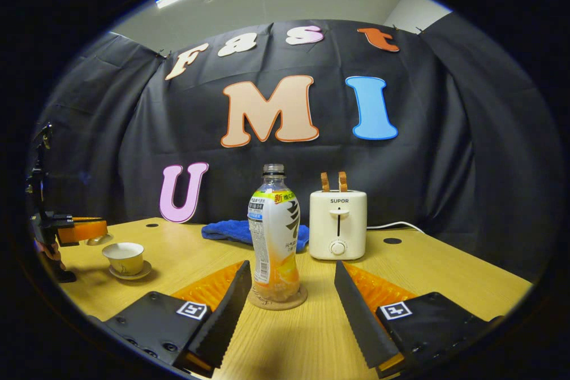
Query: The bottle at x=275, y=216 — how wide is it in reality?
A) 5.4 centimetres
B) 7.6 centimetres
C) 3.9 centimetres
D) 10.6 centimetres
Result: A) 5.4 centimetres
